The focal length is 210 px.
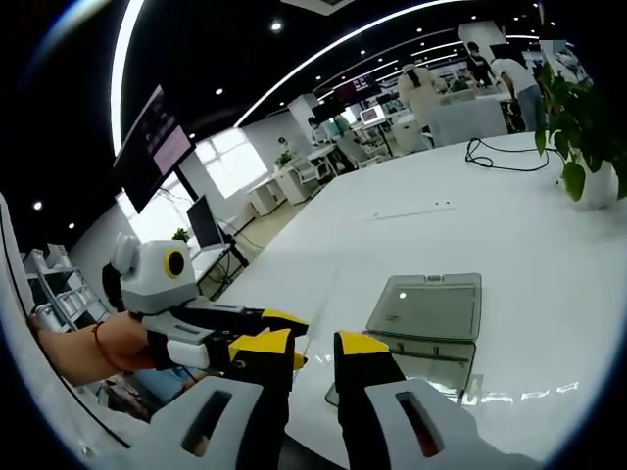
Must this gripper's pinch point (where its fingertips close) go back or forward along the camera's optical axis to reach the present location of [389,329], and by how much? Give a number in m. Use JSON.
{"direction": "forward", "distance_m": 0.134}

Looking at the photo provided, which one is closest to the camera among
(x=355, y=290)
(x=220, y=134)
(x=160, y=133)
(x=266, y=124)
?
(x=355, y=290)

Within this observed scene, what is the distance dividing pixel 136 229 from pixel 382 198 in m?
5.034

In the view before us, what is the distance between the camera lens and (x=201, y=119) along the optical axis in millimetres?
3593

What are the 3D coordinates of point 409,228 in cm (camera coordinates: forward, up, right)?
(47.4, 2.7, 23.3)

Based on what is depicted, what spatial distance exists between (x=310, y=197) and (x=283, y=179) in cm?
62.5

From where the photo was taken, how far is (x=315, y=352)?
0.322 m

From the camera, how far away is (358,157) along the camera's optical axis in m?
2.758

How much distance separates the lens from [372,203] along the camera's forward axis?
2.282ft

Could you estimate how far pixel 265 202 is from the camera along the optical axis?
4747mm

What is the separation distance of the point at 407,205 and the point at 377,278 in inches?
11.31

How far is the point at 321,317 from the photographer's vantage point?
389 mm

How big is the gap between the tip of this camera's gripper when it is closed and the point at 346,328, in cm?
23.6

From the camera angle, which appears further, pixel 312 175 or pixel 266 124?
pixel 266 124

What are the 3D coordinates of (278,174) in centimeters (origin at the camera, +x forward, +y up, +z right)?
(387.6, 126.5, -70.3)

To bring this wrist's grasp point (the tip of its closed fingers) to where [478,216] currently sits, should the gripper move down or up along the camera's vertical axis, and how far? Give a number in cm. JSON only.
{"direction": "up", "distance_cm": 11.2}

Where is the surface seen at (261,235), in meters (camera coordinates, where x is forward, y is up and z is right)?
(3.836, 0.074, -1.014)

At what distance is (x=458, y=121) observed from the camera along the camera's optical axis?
72.6 cm

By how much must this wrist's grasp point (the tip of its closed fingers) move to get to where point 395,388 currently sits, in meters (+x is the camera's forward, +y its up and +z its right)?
(-0.071, 0.010, 0.024)

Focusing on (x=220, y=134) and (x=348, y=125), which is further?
(x=220, y=134)

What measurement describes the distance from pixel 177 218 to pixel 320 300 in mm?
4896

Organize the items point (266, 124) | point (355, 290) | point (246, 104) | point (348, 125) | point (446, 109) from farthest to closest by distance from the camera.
1. point (266, 124)
2. point (246, 104)
3. point (348, 125)
4. point (446, 109)
5. point (355, 290)

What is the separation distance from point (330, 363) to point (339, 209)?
612 millimetres

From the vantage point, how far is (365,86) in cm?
206.4

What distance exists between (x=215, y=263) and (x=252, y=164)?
5.247 metres

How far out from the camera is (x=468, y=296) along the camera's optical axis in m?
0.228

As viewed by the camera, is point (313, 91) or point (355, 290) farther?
point (313, 91)
